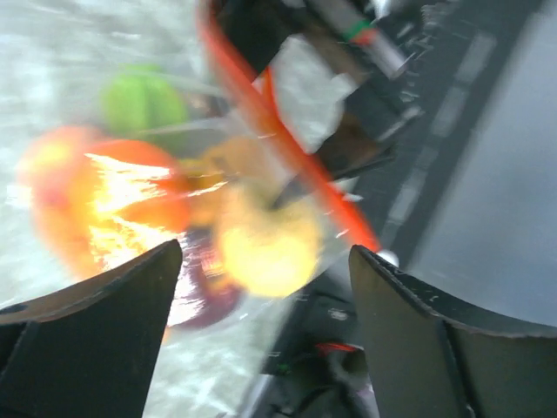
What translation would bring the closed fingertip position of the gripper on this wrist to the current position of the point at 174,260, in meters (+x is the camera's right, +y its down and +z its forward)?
(-0.037, 0.003, -0.007)

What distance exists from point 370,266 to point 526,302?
514 mm

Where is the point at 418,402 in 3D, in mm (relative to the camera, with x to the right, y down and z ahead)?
(32, 44, 77)

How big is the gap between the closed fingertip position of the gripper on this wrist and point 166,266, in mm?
41

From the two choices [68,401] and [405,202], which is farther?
[405,202]

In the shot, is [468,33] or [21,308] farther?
[468,33]

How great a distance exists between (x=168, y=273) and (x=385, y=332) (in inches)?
3.27

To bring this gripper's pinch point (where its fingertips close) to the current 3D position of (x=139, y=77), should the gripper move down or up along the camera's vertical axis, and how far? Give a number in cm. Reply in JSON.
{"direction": "up", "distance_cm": 13.5}

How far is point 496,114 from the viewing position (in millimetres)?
404

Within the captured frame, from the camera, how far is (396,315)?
0.302ft

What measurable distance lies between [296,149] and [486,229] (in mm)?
374

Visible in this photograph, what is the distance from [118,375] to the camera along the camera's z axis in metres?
0.095

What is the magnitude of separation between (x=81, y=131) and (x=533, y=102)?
1.656 feet

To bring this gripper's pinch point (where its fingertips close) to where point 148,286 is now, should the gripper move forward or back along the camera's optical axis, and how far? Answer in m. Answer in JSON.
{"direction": "back", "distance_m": 0.035}

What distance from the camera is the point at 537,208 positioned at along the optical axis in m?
0.456

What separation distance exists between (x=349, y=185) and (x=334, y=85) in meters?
0.105

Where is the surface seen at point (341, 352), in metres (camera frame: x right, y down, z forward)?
(0.079, 0.174, 0.419)

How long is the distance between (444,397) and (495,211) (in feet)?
1.480

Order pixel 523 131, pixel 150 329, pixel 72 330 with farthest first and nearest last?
pixel 523 131, pixel 150 329, pixel 72 330

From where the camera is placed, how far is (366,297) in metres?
0.123

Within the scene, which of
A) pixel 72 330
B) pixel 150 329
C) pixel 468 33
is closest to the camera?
pixel 72 330

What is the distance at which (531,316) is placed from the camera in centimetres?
50.2

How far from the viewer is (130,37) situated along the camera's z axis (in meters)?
0.289

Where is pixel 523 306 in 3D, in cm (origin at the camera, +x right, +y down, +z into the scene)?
(36.0, 14.0, 49.3)

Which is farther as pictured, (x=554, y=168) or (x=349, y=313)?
(x=554, y=168)

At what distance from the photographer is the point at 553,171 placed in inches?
17.69

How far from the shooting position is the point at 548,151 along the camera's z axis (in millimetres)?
439
